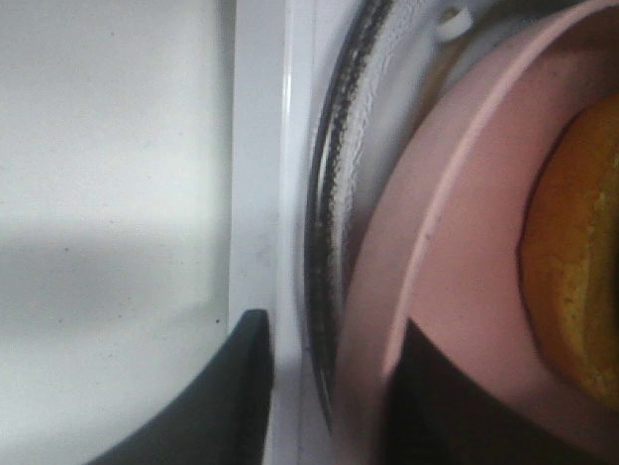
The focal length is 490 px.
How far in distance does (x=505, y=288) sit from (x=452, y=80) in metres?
0.07

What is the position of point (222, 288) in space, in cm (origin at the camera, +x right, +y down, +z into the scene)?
(-2.8, 1.7, 15.7)

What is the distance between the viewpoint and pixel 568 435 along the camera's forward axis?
0.07m

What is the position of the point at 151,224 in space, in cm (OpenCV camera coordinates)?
(-4.5, -0.2, 14.3)

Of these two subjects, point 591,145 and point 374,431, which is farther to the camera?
point 591,145

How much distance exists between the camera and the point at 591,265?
5.65 inches

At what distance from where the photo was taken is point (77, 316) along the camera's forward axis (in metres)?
0.14

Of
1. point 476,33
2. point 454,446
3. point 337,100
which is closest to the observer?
point 454,446

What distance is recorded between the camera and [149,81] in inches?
5.34

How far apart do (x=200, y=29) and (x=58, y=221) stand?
0.07 m

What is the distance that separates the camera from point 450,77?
142 millimetres

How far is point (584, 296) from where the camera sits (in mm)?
145

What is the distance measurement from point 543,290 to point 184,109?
0.12 m

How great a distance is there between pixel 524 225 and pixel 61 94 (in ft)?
0.46

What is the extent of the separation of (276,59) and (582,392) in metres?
0.14

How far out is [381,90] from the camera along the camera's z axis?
0.419 ft

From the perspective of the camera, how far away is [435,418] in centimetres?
8.0

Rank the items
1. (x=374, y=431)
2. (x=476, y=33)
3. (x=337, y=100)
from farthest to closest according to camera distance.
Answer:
(x=476, y=33) → (x=337, y=100) → (x=374, y=431)

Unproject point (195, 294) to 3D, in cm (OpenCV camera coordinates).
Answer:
(-3.5, 1.9, 15.3)

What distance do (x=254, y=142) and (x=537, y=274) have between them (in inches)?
3.78

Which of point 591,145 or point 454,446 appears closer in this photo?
point 454,446

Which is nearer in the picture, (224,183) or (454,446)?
(454,446)

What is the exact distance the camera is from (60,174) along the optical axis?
12.8 cm
